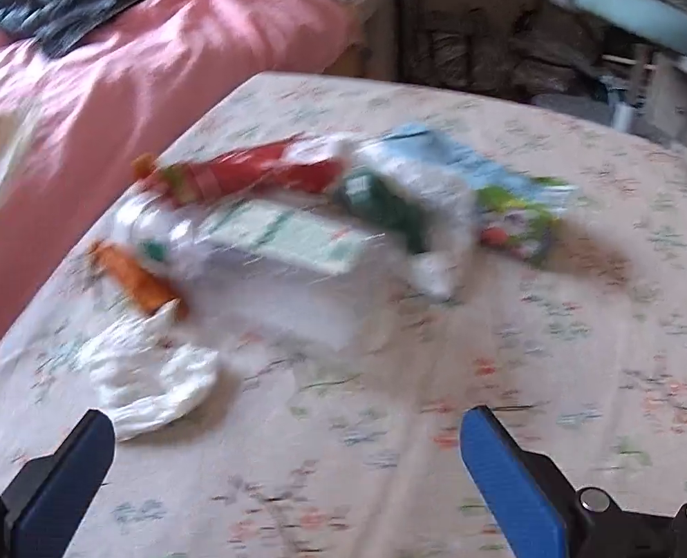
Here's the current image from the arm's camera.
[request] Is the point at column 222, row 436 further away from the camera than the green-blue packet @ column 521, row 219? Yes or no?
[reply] no
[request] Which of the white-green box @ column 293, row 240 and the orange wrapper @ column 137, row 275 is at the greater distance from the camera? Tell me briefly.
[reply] Probably the orange wrapper.
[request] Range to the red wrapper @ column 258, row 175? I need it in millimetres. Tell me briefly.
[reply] About 209 mm from the camera.
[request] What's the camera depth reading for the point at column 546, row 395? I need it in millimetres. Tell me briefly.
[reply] Somewhere near 190 mm.
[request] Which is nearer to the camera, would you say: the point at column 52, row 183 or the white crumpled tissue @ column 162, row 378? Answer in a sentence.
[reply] The white crumpled tissue @ column 162, row 378 is the nearer one.
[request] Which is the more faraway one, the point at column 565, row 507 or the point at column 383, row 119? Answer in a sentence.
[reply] I think the point at column 383, row 119.
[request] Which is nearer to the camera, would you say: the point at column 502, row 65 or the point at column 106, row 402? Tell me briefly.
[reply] The point at column 106, row 402, it seems.
